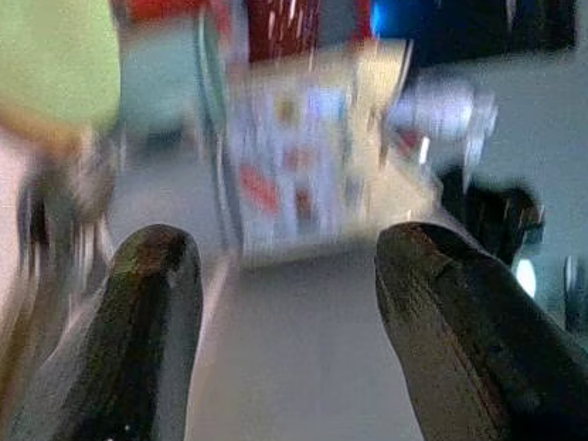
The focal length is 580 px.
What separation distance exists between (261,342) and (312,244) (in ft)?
0.350

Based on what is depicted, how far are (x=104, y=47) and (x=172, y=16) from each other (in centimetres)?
10.5

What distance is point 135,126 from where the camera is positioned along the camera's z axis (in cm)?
35.4

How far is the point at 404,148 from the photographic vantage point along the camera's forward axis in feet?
1.784

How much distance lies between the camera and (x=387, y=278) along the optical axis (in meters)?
0.104

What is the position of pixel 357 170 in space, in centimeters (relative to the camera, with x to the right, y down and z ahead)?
(5.0, -4.0, 46.4)

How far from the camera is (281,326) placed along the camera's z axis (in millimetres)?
427

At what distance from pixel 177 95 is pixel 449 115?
1.466 feet

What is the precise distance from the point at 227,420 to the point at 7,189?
175mm

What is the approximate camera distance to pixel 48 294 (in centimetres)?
24.0

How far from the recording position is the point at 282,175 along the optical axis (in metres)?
0.466

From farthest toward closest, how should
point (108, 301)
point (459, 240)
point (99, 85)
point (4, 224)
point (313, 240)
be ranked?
point (313, 240) → point (99, 85) → point (4, 224) → point (459, 240) → point (108, 301)

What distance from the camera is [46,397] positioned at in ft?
0.196

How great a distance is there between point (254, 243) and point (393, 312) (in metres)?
0.384

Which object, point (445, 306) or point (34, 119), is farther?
point (34, 119)

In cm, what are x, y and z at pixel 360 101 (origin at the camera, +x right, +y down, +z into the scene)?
(5.3, -9.6, 46.7)

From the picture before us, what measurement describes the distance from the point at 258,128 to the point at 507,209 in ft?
2.362

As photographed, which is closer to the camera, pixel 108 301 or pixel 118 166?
pixel 108 301

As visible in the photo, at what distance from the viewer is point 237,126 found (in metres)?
0.454

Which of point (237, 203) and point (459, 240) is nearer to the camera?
point (459, 240)

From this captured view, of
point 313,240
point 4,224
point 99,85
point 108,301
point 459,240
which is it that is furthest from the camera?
point 313,240

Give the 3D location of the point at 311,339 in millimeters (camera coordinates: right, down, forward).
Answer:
(11, 82, 400)

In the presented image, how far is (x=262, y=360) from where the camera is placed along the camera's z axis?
0.382 m
